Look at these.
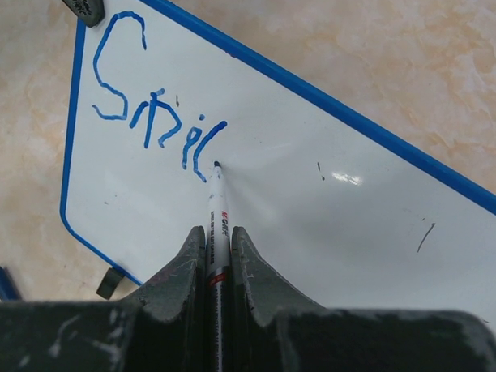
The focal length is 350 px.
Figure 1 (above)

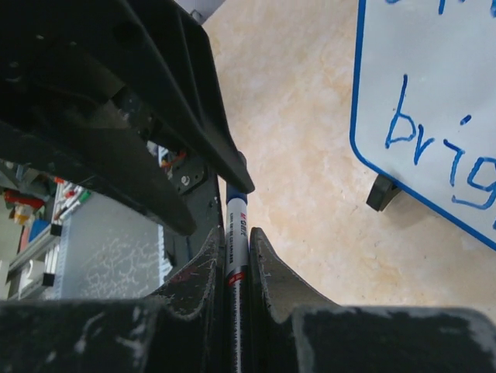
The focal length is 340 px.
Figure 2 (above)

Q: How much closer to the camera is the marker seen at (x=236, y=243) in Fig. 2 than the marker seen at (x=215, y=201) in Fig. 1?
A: 4.1 centimeters
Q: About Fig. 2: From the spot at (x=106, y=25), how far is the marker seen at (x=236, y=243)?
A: 7.7 centimeters
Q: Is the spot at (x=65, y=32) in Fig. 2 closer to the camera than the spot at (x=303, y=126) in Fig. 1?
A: yes
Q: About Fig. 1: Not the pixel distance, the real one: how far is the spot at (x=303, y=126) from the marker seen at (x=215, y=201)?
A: 5.7 centimeters
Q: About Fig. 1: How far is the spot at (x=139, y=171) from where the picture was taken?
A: 22.8 centimeters
